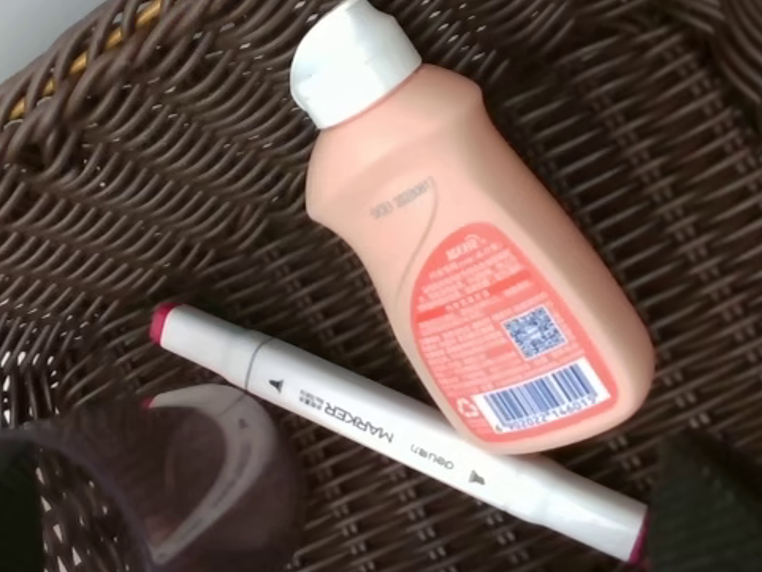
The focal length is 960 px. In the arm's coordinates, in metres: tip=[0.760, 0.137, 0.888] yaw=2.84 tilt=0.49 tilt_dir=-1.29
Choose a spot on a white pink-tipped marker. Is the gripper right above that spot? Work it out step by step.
White pink-tipped marker: pixel (392, 433)
Spot straight below the gripper: (465, 358)
Error right in the image ≈ -0.025 m
Error up in the image ≈ -0.025 m
Image right, in the arm's axes = (cos(yaw), sin(yaw)) = (cos(2.84), sin(2.84)) = (-0.955, 0.297)
Image up, in the arm's axes = (-sin(yaw), cos(yaw)) = (-0.297, -0.955)
Move = error right × image right + error up × image up = -0.025 × (-0.955, 0.297) + (-0.025) × (-0.297, -0.955) = (0.031, 0.016) m
New position = tip + move = (0.760, 0.137) + (0.031, 0.016) = (0.791, 0.153) m
Length of the move = √(0.031² + 0.016²) = 0.035 m
Lined up (within 0.02 m)? 0.035 ≥ 0.02, so no
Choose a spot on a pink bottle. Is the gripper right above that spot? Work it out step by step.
Pink bottle: pixel (472, 274)
Spot straight below the gripper: (465, 358)
Error right in the image ≈ 0.004 m
Error up in the image ≈ 0.021 m
Image right, in the arm's axes = (cos(yaw), sin(yaw)) = (cos(2.84), sin(2.84)) = (-0.955, 0.297)
Image up, in the arm's axes = (-sin(yaw), cos(yaw)) = (-0.297, -0.955)
Move = error right × image right + error up × image up = 0.004 × (-0.955, 0.297) + 0.021 × (-0.297, -0.955) = (-0.010, -0.019) m
New position = tip + move = (0.760, 0.137) + (-0.010, -0.019) = (0.750, 0.118) m
Length of the move = √((-0.010)² + (-0.019)²) = 0.021 m
Lined up (within 0.02 m)? 0.021 ≥ 0.02, so no
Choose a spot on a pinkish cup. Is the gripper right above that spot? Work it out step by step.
Pinkish cup: pixel (187, 482)
Spot straight below the gripper: (465, 358)
Error right in the image ≈ -0.065 m
Error up in the image ≈ -0.030 m
Image right, in the arm's axes = (cos(yaw), sin(yaw)) = (cos(2.84), sin(2.84)) = (-0.955, 0.297)
Image up, in the arm's axes = (-sin(yaw), cos(yaw)) = (-0.297, -0.955)
Move = error right × image right + error up × image up = -0.065 × (-0.955, 0.297) + (-0.030) × (-0.297, -0.955) = (0.071, 0.009) m
New position = tip + move = (0.760, 0.137) + (0.071, 0.009) = (0.831, 0.146) m
Length of the move = √(0.071² + 0.009²) = 0.072 m
Lined up (within 0.02 m)? 0.072 ≥ 0.02, so no
